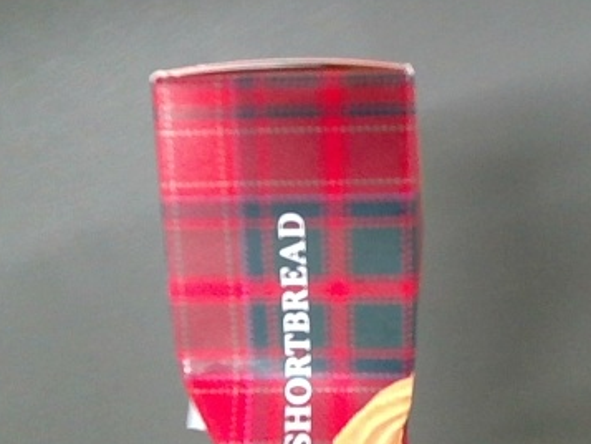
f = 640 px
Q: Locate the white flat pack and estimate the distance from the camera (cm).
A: I don't see the white flat pack anywhere in the frame.
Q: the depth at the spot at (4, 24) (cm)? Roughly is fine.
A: I'd estimate 38 cm.
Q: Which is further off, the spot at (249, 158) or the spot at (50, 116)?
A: The spot at (50, 116) is deeper.
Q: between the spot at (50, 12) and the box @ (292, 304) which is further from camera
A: The spot at (50, 12) lies farther out.
